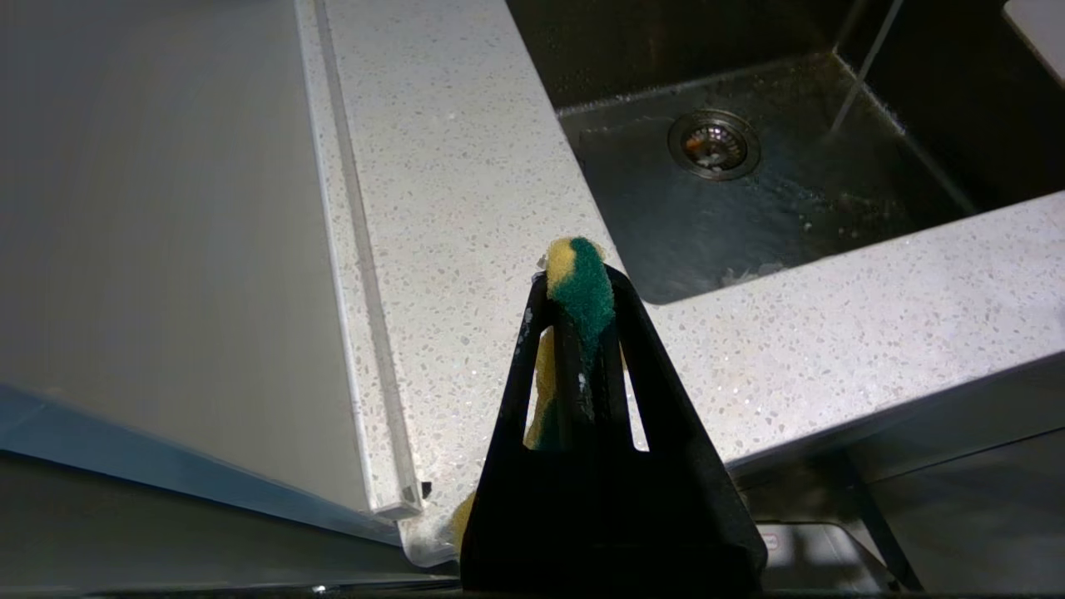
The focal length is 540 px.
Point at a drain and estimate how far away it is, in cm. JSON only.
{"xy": [715, 150], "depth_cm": 69.6}
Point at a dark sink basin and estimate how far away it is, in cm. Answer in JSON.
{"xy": [696, 86], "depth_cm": 73.3}
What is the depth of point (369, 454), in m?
0.279
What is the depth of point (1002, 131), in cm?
60.8
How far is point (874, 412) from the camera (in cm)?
30.4
